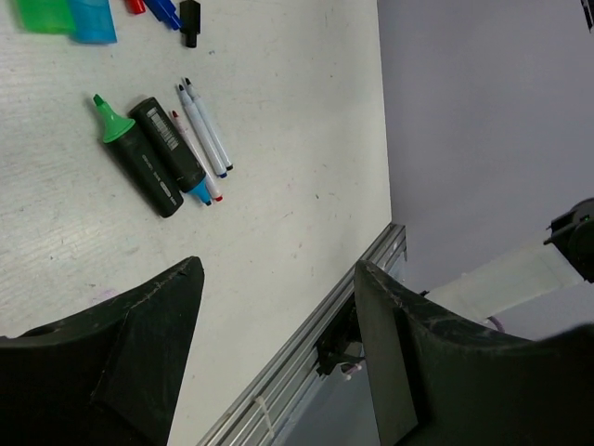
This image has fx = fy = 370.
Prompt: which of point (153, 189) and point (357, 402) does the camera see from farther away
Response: point (357, 402)

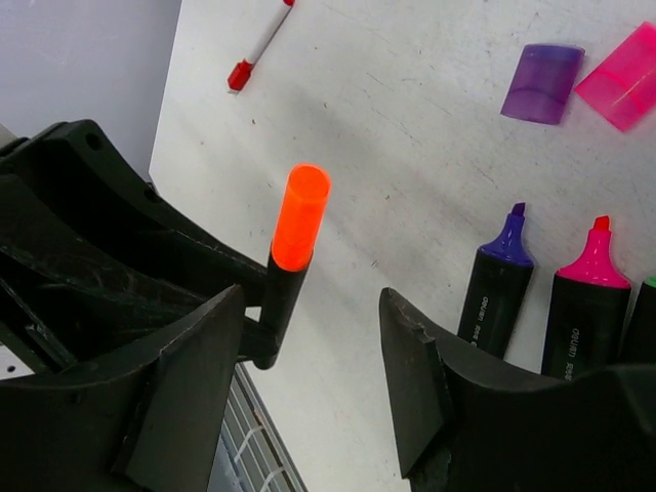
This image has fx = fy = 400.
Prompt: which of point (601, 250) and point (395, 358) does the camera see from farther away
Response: point (601, 250)

